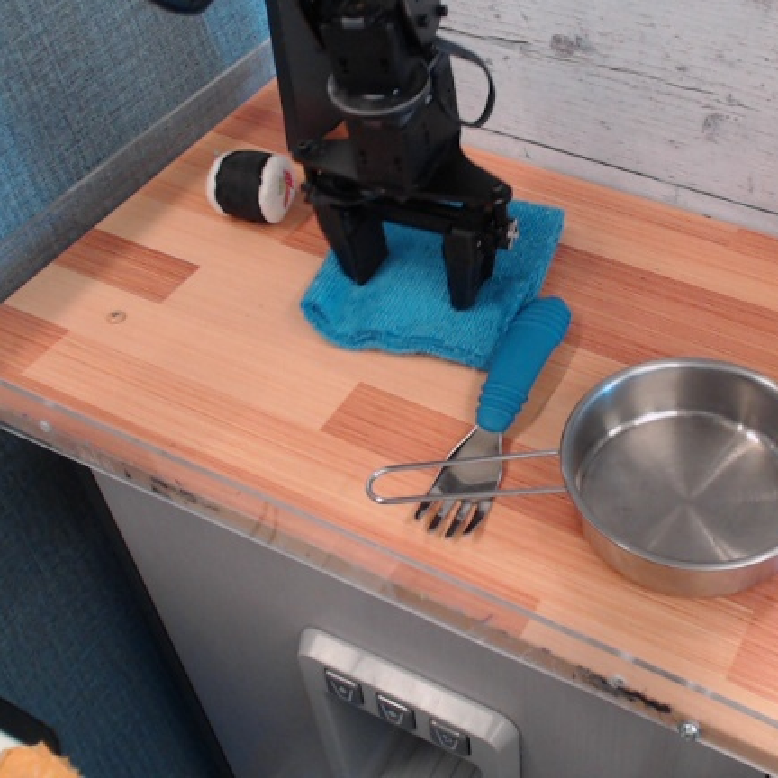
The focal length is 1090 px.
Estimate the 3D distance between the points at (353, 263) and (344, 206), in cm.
3.2
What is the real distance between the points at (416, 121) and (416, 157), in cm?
1.5
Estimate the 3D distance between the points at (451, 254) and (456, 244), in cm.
0.8
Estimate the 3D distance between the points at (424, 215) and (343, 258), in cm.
5.4
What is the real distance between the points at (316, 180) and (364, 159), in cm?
4.7
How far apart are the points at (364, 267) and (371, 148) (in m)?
0.08
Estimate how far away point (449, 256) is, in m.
0.47
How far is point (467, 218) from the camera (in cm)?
46.2
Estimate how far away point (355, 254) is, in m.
0.50
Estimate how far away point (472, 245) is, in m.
0.46
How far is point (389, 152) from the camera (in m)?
0.44
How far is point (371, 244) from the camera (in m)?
0.51
